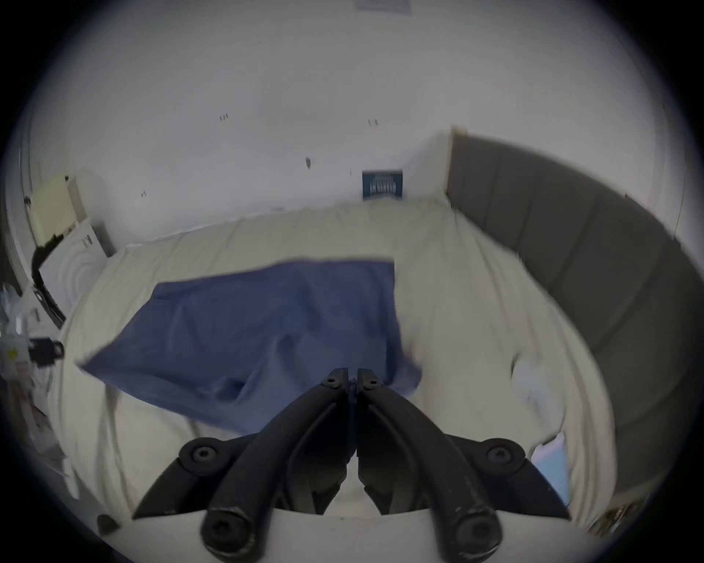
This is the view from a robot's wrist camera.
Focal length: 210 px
Question: how far away is the point at column 212, row 239 from the camera in this shot
Answer in mm. Just the number.
Answer: 654

Question: Find the distance between the point at column 503, row 161 and the camera. Answer in mm. Just the number.
Answer: 388

Question: closest to cam between the point at column 396, row 280 and the point at column 439, row 383?
Answer: point at column 439, row 383

Question: distance camera the point at column 412, row 393
Answer in mm. Just the number.
Answer: 242

Question: How far from the camera would you say the point at column 503, row 315 is in mm? Just the number.
Answer: 308

Question: Could you estimate how far the point at column 485, row 340 is from the camera in mm? Just the number.
Answer: 282

Question: Using depth, how far is the point at column 439, row 383 from the point at column 503, row 161 in mm? Just the number.
Answer: 550

